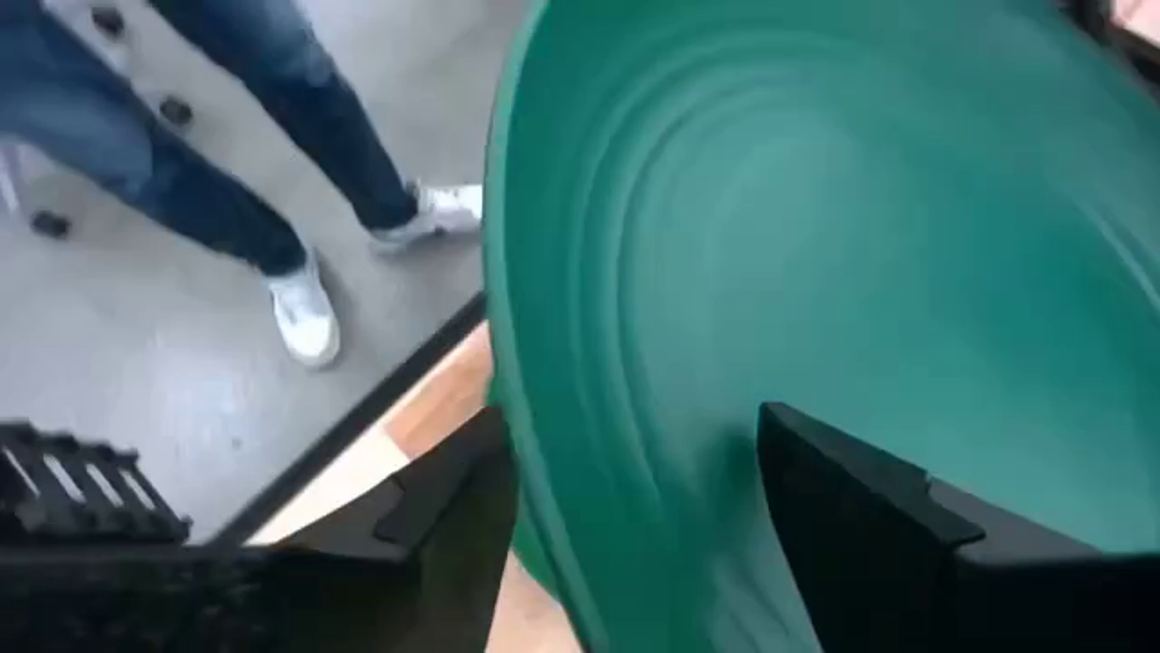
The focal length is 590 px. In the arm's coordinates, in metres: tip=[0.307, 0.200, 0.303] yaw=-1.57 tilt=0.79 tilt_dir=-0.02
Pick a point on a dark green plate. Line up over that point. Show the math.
Dark green plate: at (823, 191)
Where the gripper would land: (642, 430)
Offset right in the image: about 0.047 m
Offset up in the image: about 0.061 m
Image right, in the arm's axes = (cos(yaw), sin(yaw)) = (cos(-1.57), sin(-1.57)) = (0.001, -1.000)
Image up, in the arm's axes = (-sin(yaw), cos(yaw)) = (1.000, 0.001)
Move = offset right * image right + offset up * image up = 0.047 * (0.001, -1.000) + 0.061 * (1.000, 0.001) = (0.061, -0.047) m
Goal = tip + move = (0.307, 0.200) + (0.061, -0.047) = (0.368, 0.153) m
Distance to move = sqrt(0.061^2 + (-0.047)^2) = 0.077 m
Lined up before the move (within 0.02 m)? 0.077 >= 0.02, so no
